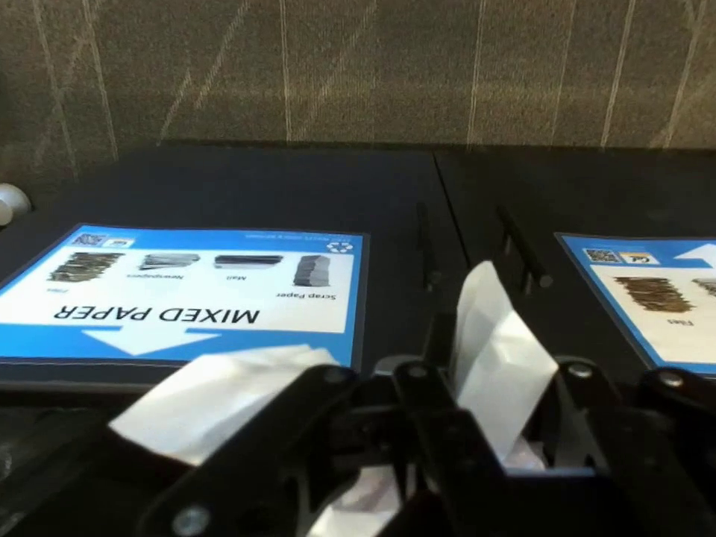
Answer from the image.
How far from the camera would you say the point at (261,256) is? 19.1 inches
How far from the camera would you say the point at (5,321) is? 15.3 inches
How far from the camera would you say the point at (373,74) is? 33.8 inches
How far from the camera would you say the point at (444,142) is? 35.7 inches
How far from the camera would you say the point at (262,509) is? 3.6 inches
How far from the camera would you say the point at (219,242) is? 20.3 inches
